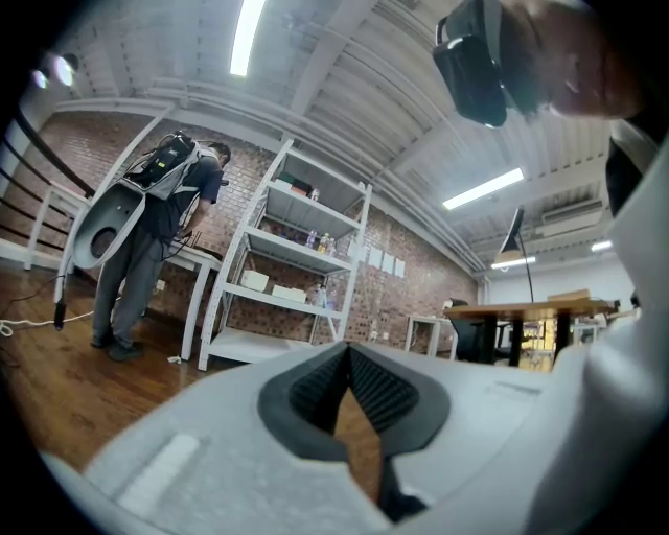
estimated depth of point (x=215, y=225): 134.2 cm
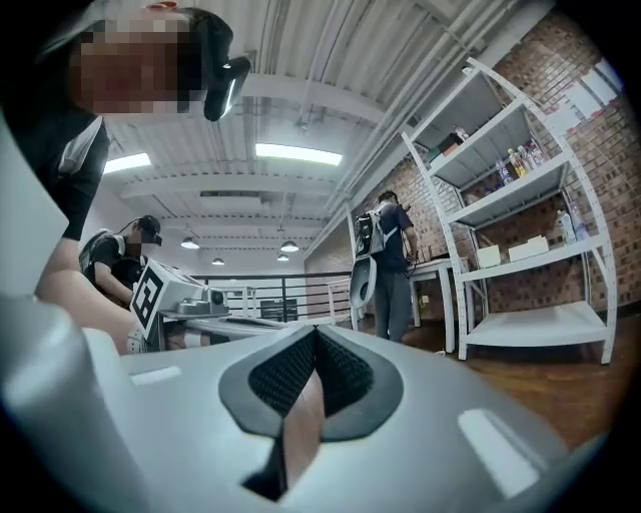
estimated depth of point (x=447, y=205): 132.3 cm
